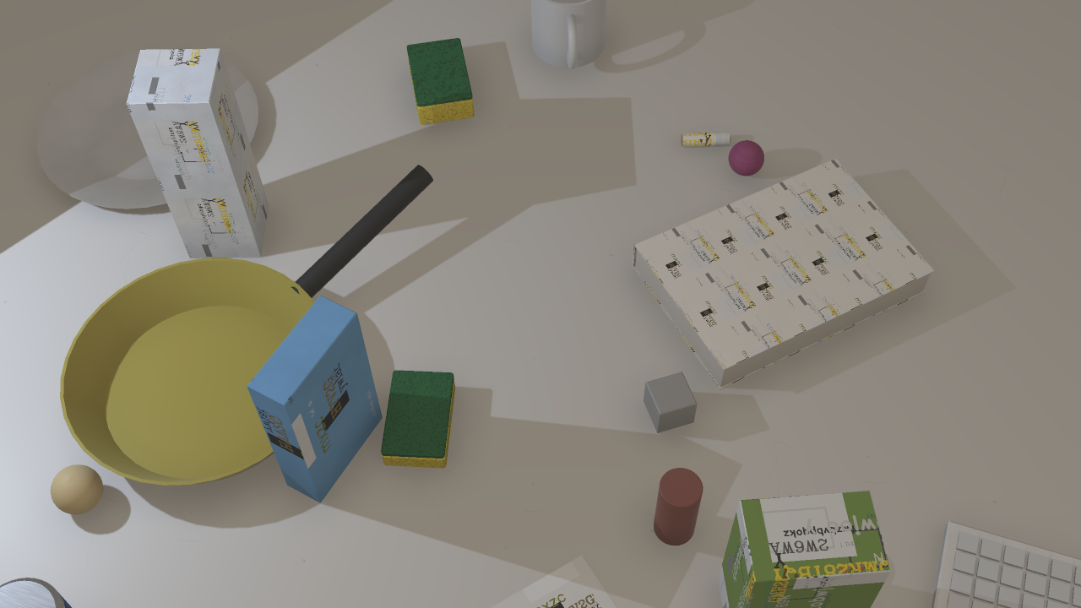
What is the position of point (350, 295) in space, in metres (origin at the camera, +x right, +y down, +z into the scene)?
(-0.185, -0.008, 1.194)

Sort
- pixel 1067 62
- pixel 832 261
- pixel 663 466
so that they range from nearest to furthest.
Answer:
pixel 663 466 < pixel 832 261 < pixel 1067 62

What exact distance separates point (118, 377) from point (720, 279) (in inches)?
22.47

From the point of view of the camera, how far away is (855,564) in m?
0.866

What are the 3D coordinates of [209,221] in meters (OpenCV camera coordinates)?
(-0.318, -0.079, 1.175)

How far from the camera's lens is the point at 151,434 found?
1.104 meters

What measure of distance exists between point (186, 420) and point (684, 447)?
45.2 centimetres

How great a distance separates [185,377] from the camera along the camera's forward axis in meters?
1.138

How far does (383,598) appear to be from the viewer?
3.336 ft

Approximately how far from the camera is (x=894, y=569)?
1.025 m

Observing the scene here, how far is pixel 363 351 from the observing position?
1.018 metres

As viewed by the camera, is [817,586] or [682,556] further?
[682,556]

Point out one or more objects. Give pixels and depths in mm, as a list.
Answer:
- block (670, 402): 1080 mm

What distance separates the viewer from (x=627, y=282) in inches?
47.18

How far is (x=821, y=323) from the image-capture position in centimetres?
112.6

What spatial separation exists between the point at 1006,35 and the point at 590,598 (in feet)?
2.701

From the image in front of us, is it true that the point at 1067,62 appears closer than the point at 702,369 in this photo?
No

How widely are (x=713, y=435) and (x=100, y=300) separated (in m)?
0.605
